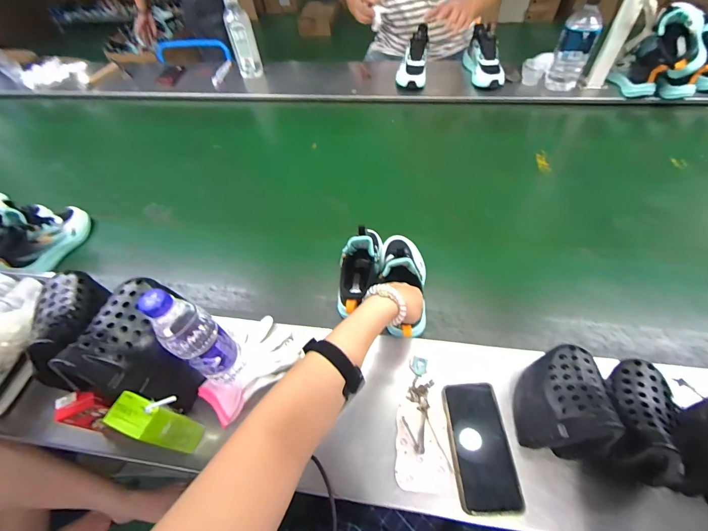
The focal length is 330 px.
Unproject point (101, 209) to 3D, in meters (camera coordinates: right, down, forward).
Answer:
(-0.607, -0.134, 0.792)

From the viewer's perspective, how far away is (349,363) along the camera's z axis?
38.4 centimetres

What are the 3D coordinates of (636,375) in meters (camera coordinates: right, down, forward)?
(0.358, 0.139, 0.418)

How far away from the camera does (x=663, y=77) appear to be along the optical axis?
2.785 feet

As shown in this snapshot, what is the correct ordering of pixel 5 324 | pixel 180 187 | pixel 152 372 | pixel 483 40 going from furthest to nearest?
1. pixel 483 40
2. pixel 180 187
3. pixel 5 324
4. pixel 152 372

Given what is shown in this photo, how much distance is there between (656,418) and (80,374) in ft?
2.24

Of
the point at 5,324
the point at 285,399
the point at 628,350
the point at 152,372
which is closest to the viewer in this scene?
the point at 285,399

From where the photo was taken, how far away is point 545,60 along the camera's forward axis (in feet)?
3.21

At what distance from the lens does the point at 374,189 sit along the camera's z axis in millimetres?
1036

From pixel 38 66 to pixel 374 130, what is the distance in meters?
1.29

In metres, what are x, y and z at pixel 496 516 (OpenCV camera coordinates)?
(0.176, 0.312, 0.409)

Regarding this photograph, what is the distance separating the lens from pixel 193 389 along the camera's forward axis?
0.51 meters

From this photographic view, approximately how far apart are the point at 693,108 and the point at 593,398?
3.627 feet

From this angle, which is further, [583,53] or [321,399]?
[583,53]

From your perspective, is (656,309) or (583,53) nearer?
(656,309)

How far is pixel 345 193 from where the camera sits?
1.00 m

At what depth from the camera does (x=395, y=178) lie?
1.04 metres

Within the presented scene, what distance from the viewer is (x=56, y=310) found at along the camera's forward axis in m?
0.44

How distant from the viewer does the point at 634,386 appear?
0.41 meters

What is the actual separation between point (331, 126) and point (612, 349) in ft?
2.72

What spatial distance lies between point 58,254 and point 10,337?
285 millimetres

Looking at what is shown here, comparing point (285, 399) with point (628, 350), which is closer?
point (285, 399)

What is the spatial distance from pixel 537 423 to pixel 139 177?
3.228 ft
